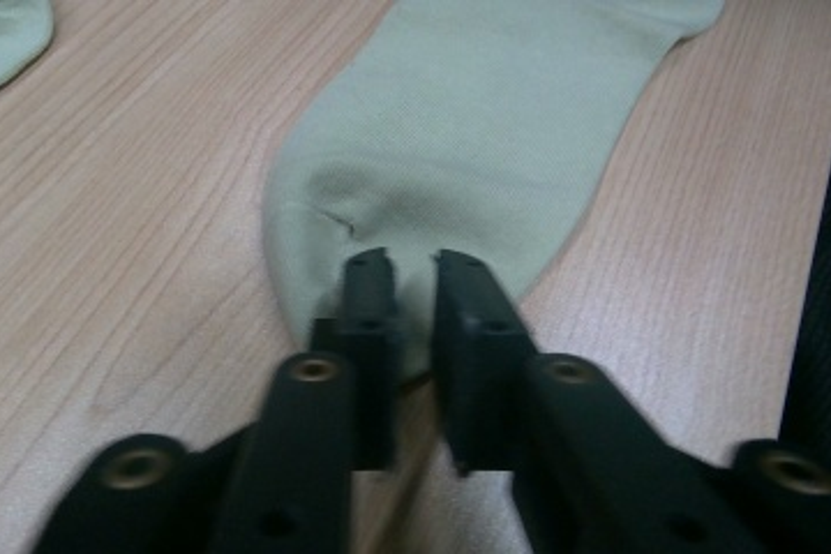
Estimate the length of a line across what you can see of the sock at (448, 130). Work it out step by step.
True span ≈ 7.8 cm
Opposite edges: (351, 65), (579, 219)
Span in the image = √((579 − 351)² + (219 − 65)²) = 275 px
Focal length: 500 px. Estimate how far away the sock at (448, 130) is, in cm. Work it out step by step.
Depth = focal length × true span ÷ span in the image = 500 × 7.8 ÷ 275 = 14.2 cm
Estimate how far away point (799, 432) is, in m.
0.113
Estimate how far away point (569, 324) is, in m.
0.114
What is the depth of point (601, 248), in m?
0.123
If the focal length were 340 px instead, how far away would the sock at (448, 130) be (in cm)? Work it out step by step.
Depth = focal length × true span ÷ span in the image = 340 × 7.8 ÷ 275 = 9.6 cm
